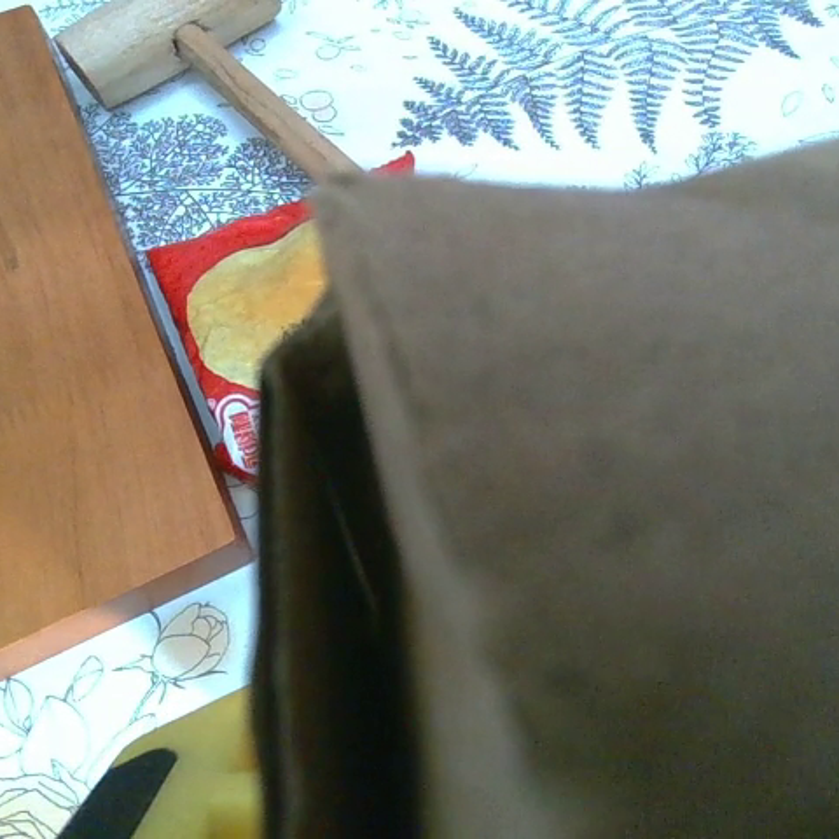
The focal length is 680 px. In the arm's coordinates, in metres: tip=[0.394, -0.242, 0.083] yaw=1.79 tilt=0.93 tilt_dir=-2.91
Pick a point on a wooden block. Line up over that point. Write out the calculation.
Wooden block: at (28, 497)
Where the gripper would land: (413, 700)
Offset right in the image ≈ -0.088 m
Offset up in the image ≈ 0.045 m
Image right, in the arm's axes = (cos(yaw), sin(yaw)) = (cos(1.79), sin(1.79)) = (-0.217, 0.976)
Image up, in the arm's axes = (-sin(yaw), cos(yaw)) = (-0.976, -0.217)
Move = offset right * image right + offset up * image up = -0.088 * (-0.217, 0.976) + 0.045 * (-0.976, -0.217) = (-0.025, -0.096) m
Target = tip + move = (0.394, -0.242) + (-0.025, -0.096) = (0.369, -0.338) m
Distance to move = sqrt((-0.025)^2 + (-0.096)^2) = 0.099 m
Lined up to begin with (within 0.02 m)? 0.099 >= 0.02, so no
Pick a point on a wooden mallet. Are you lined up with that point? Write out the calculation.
Wooden mallet: at (133, 44)
Where the gripper would land: (413, 700)
Offset right in the image ≈ -0.084 m
Offset up in the image ≈ 0.195 m
Image right, in the arm's axes = (cos(yaw), sin(yaw)) = (cos(1.79), sin(1.79)) = (-0.217, 0.976)
Image up, in the arm's axes = (-sin(yaw), cos(yaw)) = (-0.976, -0.217)
Move = offset right * image right + offset up * image up = -0.084 * (-0.217, 0.976) + 0.195 * (-0.976, -0.217) = (-0.172, -0.124) m
Target = tip + move = (0.394, -0.242) + (-0.172, -0.124) = (0.222, -0.366) m
Distance to move = sqrt((-0.172)^2 + (-0.124)^2) = 0.212 m
Lined up (within 0.02 m)? 0.212 >= 0.02, so no
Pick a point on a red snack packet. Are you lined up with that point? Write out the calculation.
Red snack packet: at (180, 263)
Where the gripper would land: (413, 700)
Offset right in the image ≈ -0.062 m
Offset up in the image ≈ 0.114 m
Image right, in the arm's axes = (cos(yaw), sin(yaw)) = (cos(1.79), sin(1.79)) = (-0.217, 0.976)
Image up, in the arm's axes = (-sin(yaw), cos(yaw)) = (-0.976, -0.217)
Move = offset right * image right + offset up * image up = -0.062 * (-0.217, 0.976) + 0.114 * (-0.976, -0.217) = (-0.098, -0.085) m
Target = tip + move = (0.394, -0.242) + (-0.098, -0.085) = (0.296, -0.327) m
Distance to move = sqrt((-0.098)^2 + (-0.085)^2) = 0.130 m
Lined up (within 0.02 m)? 0.130 >= 0.02, so no
